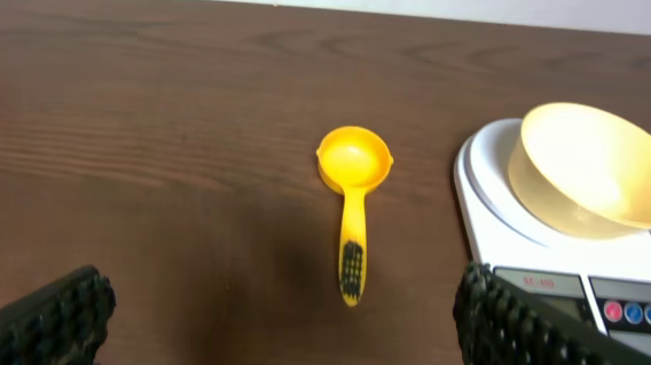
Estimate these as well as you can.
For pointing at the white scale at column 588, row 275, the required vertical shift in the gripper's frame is down.
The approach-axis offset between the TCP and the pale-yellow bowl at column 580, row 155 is 226 millimetres.
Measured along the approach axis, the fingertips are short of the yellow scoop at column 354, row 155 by 242 millimetres.
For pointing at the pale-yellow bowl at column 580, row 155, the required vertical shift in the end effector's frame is down.
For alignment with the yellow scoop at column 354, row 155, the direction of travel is right.
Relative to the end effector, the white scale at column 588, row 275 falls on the right.
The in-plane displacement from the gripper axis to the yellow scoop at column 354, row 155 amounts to 63 millimetres right and 76 millimetres down.
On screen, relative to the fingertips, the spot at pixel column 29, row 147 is higher.
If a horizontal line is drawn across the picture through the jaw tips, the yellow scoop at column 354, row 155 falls above it.
